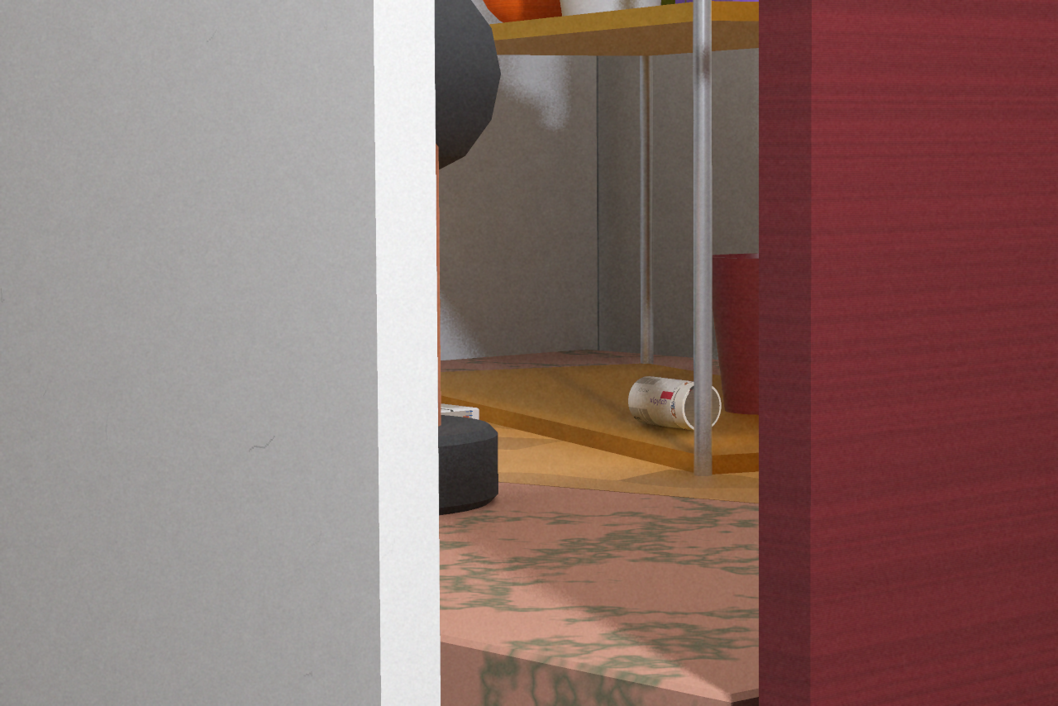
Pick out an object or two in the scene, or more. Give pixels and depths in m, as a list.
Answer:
- battery [667, 403]: 1.433 m

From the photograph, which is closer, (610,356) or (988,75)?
(988,75)

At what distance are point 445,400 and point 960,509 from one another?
2.801 ft

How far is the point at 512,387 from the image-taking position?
5.554ft

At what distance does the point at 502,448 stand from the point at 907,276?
677 millimetres

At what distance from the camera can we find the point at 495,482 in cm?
121.9

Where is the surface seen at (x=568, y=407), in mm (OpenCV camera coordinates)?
(23, 32, 1560)

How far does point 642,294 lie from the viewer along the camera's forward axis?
6.108ft

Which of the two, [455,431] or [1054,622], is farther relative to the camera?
[455,431]

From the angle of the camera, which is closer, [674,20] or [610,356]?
[674,20]

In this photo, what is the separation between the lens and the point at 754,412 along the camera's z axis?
1.515 m

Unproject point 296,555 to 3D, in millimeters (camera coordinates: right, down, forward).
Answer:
(-62, 54, 719)

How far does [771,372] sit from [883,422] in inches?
1.48

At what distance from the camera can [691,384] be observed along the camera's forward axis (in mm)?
1428

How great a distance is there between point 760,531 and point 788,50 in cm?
13.7

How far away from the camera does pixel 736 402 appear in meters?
1.520

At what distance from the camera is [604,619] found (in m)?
0.926

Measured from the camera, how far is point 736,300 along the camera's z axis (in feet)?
4.944
